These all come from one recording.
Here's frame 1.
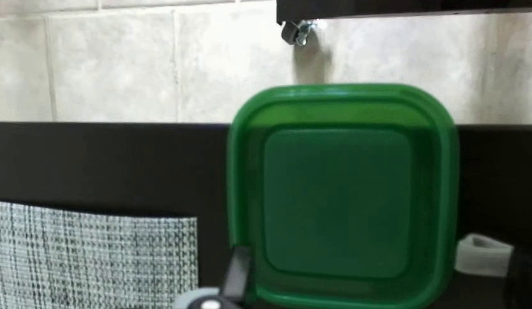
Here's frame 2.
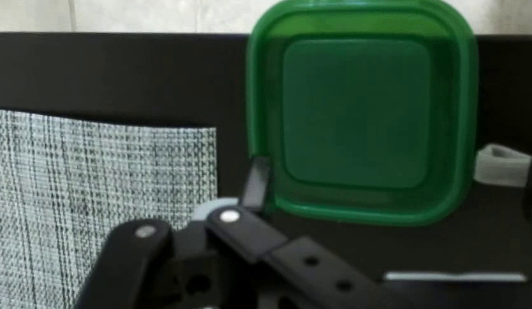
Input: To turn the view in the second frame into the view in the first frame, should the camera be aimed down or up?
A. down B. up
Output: B
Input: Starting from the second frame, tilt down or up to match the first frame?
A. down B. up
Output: B
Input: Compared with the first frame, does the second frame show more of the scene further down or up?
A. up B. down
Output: B
